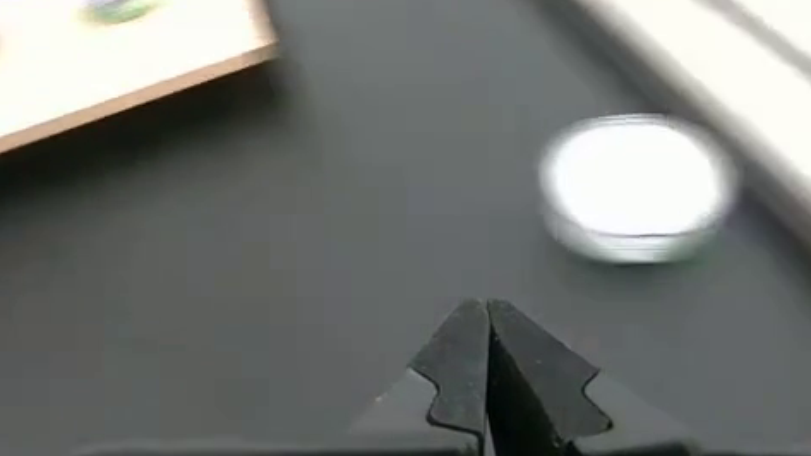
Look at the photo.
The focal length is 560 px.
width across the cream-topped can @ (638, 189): 114 millimetres
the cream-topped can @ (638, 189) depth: 293 millimetres
